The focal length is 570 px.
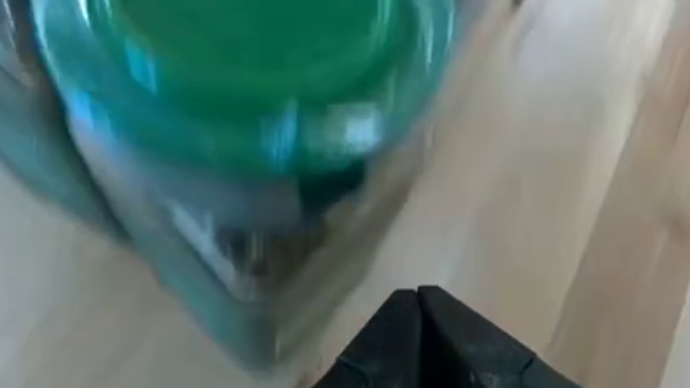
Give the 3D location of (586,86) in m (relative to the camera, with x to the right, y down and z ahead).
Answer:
(0.111, -0.049, 0.258)

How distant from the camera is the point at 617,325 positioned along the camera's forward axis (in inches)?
8.29

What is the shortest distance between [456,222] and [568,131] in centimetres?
7.1

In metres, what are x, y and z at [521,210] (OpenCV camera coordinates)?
(0.071, 0.007, 0.227)

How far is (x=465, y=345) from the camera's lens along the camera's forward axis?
77 millimetres

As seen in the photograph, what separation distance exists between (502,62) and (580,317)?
0.388 feet

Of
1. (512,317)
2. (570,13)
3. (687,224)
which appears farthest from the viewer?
(570,13)

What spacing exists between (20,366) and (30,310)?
0.014 m

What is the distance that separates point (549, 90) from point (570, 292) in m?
0.094

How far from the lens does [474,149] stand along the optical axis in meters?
0.236

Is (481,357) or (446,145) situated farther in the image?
(446,145)

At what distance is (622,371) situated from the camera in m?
0.203

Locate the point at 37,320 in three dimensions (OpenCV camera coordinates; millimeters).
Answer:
(-78, 32, 143)

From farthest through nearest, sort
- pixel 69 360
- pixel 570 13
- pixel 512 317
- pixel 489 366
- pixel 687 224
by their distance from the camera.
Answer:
pixel 570 13
pixel 687 224
pixel 512 317
pixel 69 360
pixel 489 366

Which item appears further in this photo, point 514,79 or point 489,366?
point 514,79

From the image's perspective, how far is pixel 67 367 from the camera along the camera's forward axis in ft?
0.457

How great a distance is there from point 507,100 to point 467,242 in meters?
0.072

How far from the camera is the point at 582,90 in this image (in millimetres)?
257

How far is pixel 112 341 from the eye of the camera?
0.470 feet

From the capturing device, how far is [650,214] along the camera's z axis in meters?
0.234

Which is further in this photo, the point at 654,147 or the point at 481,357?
the point at 654,147

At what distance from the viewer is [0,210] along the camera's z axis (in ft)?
0.504

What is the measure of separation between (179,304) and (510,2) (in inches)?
8.43
